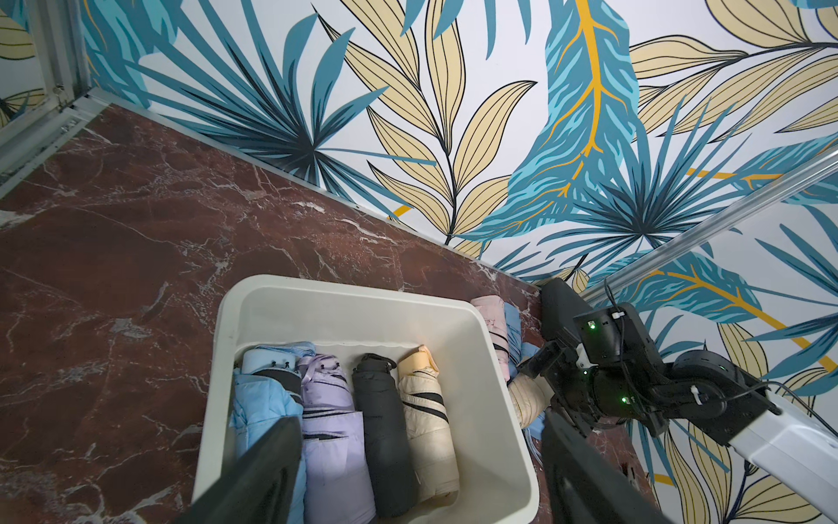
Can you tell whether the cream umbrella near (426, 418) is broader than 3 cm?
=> yes
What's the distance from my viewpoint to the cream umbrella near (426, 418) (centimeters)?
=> I'd say 36.8 cm.
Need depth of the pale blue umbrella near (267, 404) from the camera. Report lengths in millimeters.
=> It's about 274 mm away.
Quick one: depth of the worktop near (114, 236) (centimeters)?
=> 32.8 cm, roughly.
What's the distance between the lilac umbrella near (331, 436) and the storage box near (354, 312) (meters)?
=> Approximately 0.118 m.
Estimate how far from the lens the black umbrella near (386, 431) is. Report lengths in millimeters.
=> Close to 340 mm.
